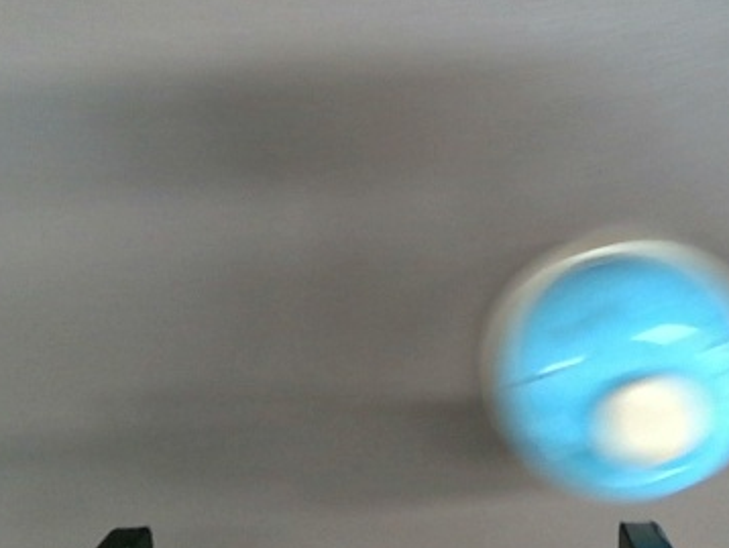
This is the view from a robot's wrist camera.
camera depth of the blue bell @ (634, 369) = 16.4cm
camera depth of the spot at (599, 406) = 16.8cm
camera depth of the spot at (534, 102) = 18.6cm
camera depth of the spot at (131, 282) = 21.2cm
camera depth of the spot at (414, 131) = 19.2cm
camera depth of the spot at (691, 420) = 16.5cm
